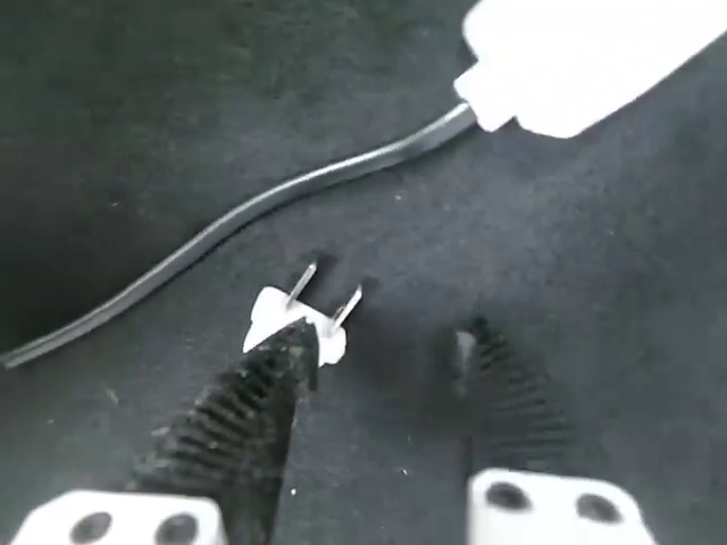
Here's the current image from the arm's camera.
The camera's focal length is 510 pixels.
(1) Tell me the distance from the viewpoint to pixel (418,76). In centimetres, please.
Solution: 10.9 cm
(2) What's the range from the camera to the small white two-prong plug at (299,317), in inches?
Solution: 5.1 in
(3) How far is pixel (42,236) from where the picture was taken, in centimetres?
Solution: 12.3 cm
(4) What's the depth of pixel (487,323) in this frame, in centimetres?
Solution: 13.0 cm
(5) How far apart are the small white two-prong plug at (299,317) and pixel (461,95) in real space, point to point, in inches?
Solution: 2.5 in
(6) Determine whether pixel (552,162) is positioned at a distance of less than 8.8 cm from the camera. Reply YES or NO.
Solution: NO
